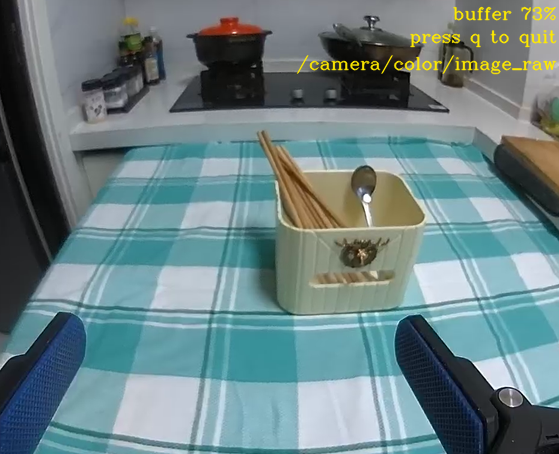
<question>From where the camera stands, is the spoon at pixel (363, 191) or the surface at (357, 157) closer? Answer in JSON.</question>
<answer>{"result": "spoon at pixel (363, 191)"}</answer>
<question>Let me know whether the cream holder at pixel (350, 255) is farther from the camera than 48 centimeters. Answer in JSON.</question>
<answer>{"result": false}</answer>
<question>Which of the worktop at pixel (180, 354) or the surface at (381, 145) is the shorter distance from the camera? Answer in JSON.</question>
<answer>{"result": "worktop at pixel (180, 354)"}</answer>
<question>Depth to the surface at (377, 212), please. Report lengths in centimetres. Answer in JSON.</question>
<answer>{"result_cm": 48.9}</answer>
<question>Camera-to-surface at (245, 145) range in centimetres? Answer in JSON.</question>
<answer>{"result_cm": 83.5}</answer>
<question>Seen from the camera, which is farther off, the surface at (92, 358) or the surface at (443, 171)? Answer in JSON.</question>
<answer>{"result": "surface at (443, 171)"}</answer>
